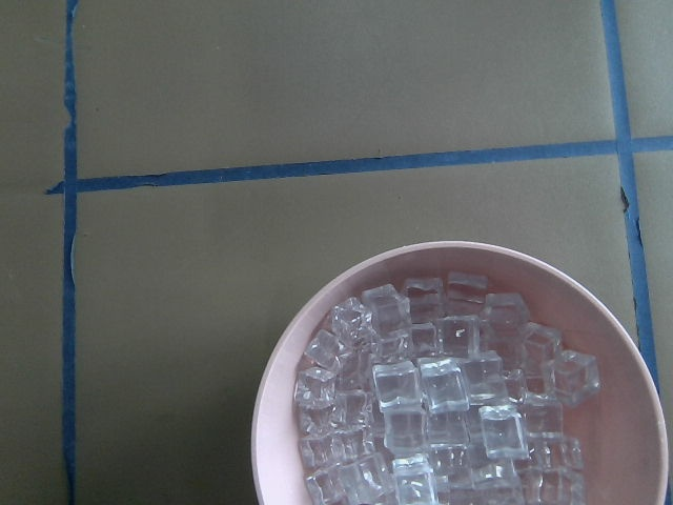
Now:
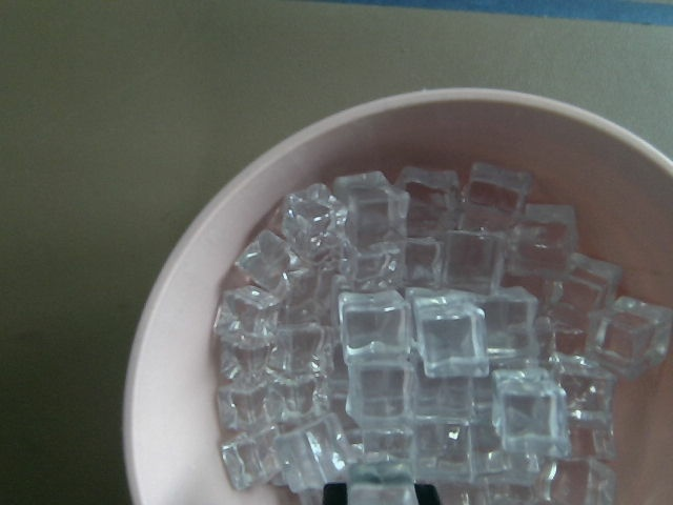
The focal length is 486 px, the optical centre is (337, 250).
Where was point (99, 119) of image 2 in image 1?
[204, 265]
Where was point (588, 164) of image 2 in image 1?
[514, 270]
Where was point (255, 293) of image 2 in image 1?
[318, 371]
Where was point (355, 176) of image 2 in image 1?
[375, 288]
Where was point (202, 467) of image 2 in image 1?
[295, 492]
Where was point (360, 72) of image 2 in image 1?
[372, 214]
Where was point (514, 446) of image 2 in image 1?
[496, 456]
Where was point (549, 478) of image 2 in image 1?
[538, 486]
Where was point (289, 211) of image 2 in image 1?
[335, 317]
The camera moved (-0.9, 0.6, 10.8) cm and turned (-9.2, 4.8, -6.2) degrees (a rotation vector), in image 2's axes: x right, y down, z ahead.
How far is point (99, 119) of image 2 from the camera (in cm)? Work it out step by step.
Match in image 1: (204, 265)
Lens distortion: small
Without the rotation = (204, 265) rotated by (9.2, -4.8, 6.2) degrees = (161, 169)
Parallax in x = 161 - 99 = 62 px
Pixels from centre = 161 - 337 = -176 px
Depth = (focal length * move right - pixels from centre * move ahead) / parallax = (486 * (-0.9) - (-176) * 10.8) / 62 = (-437.4 - (-1900.8)) / 62 = 1463.4 / 62 = 23.6 cm
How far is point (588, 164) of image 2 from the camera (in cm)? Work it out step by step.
Match in image 1: (514, 270)
Lens distortion: small
Without the rotation = (514, 270) rotated by (9.2, -4.8, 6.2) degrees = (471, 209)
Parallax in x = 471 - 588 = -117 px
Pixels from centre = 471 - 337 = 134 px
Depth = (focal length * move right - pixels from centre * move ahead) / parallax = (486 * (-0.9) - 134 * 10.8) / (-117) = (-437.4 - 1447.2) / (-117) = -1884.6 / (-117) = 16.1 cm
